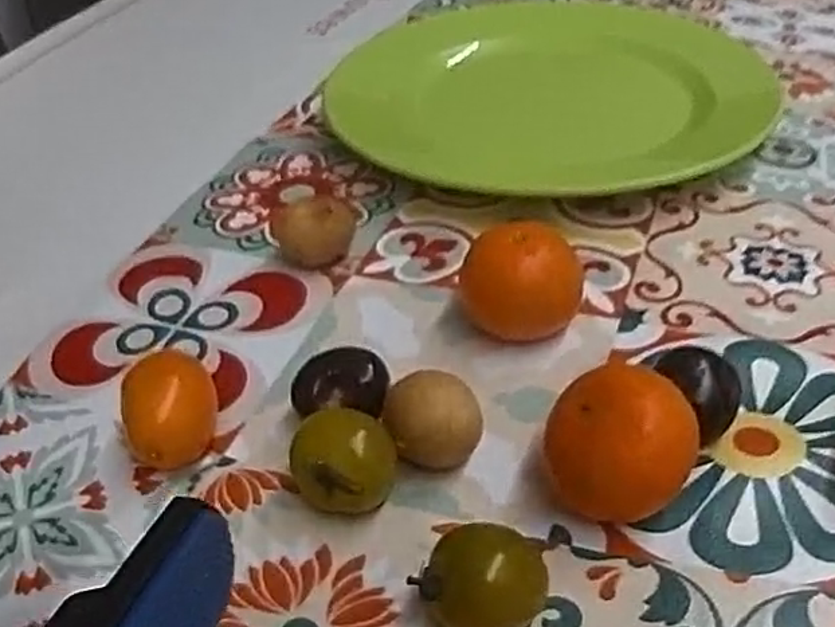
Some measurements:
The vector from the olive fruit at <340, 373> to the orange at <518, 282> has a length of 61 millimeters.
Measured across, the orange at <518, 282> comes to 39 millimeters.
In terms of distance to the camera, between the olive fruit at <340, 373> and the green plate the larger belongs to the green plate.
